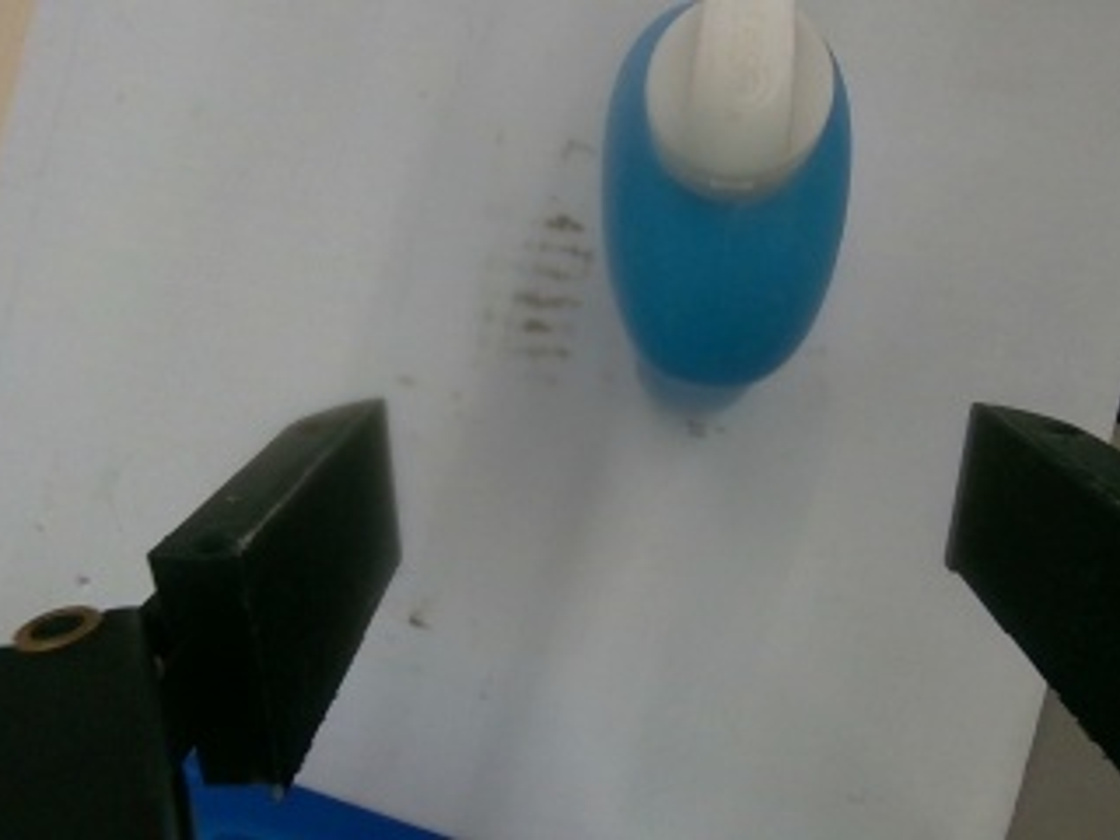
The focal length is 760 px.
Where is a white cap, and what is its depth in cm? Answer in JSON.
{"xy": [740, 82], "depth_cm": 12.5}
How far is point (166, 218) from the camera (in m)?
0.338
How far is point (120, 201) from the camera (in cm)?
34.0
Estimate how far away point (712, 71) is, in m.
0.125
